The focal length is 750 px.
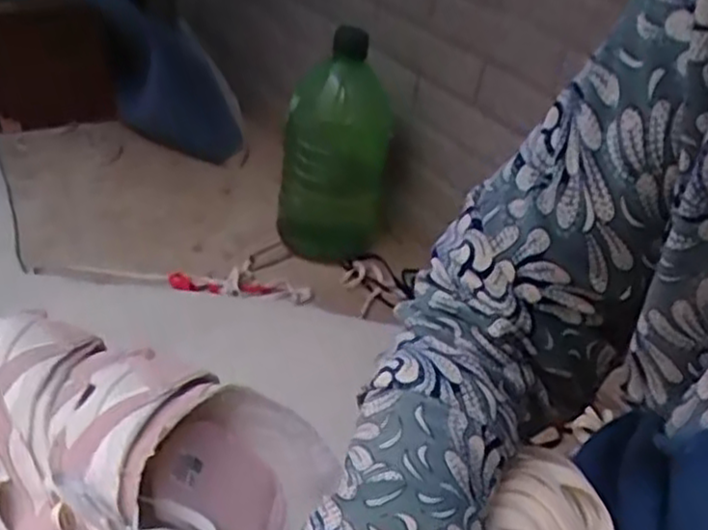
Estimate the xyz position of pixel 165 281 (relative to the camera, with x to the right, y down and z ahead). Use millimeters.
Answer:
(-291, 26, 1160)

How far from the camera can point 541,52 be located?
0.920 metres

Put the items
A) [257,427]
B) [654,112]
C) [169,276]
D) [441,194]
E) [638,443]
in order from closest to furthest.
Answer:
[654,112], [638,443], [257,427], [169,276], [441,194]

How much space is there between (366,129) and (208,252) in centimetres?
33.5

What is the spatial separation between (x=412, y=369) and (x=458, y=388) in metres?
0.021

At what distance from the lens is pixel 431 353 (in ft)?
1.028

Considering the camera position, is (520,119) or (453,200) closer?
(520,119)

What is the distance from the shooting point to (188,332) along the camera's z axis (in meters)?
1.014

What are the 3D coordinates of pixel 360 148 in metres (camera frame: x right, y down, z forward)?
(0.009, -0.171, 1.107)

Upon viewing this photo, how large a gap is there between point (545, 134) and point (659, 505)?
0.188 m

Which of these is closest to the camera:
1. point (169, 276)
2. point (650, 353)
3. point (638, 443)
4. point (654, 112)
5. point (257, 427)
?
point (654, 112)

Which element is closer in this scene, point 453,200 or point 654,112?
point 654,112

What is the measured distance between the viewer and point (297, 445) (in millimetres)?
625

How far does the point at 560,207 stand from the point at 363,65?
0.813 m

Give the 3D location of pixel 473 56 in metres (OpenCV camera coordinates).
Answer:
(0.164, -0.288, 1.038)

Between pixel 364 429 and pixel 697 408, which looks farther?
pixel 364 429

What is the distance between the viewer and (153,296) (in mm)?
1066

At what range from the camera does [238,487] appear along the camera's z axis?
2.020ft

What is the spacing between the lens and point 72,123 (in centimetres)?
151.5

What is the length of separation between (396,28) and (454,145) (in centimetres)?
31.5

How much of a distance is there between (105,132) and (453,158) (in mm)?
704

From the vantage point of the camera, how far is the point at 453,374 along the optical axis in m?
0.306

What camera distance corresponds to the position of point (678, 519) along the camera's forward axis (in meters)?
0.322
